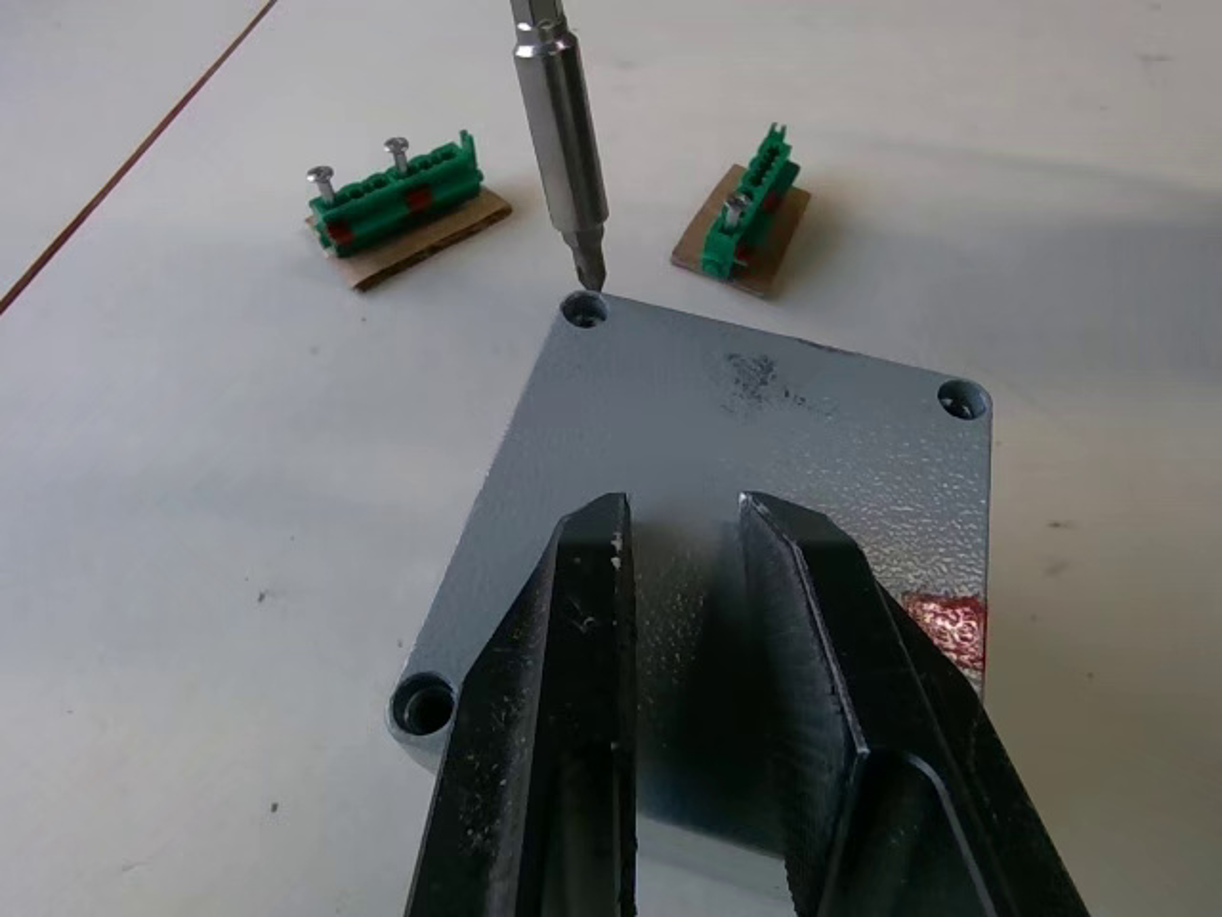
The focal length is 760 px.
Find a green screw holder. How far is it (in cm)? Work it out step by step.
Position in the image: (375, 209)
Edge pixels: (318, 233), (476, 162)
Size in the image = sqrt((476 - 318)**2 + (233 - 162)**2) = 173 px
Real size ~ 4.7 cm
Depth = focal length * real size / size in the image = 760 * 4.7 / 173 = 20.6 cm
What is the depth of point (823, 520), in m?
0.090
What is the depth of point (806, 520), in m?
0.090
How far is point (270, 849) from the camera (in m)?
0.131
